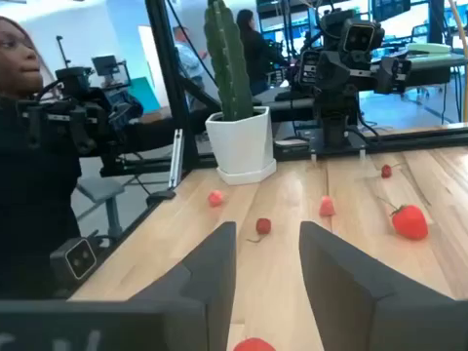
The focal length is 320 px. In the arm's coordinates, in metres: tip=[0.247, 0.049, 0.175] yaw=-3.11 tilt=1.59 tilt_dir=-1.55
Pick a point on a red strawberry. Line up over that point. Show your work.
Red strawberry: pixel (408, 217)
Where the gripper would land: below the image
Gap right in the image ≈ 0.174 m
Gap up in the image ≈ 0.263 m
Image right, in the arm's axes = (cos(yaw), sin(yaw)) = (cos(-3.11), sin(-3.11)) = (-1.000, -0.032)
Image up, in the arm's axes = (-sin(yaw), cos(yaw)) = (0.032, -1.000)
Move = gap right × image right + gap up × image up = 0.174 × (-1.000, -0.032) + 0.263 × (0.032, -1.000) = (-0.166, -0.269) m
Goal = tip + move = (0.247, 0.049) + (-0.166, -0.269) = (0.081, -0.220) m
Length of the move = √((-0.166)² + (-0.269)²) = 0.316 m
Lined up to begin with (within 0.02 m)? 0.316 ≥ 0.02, so no
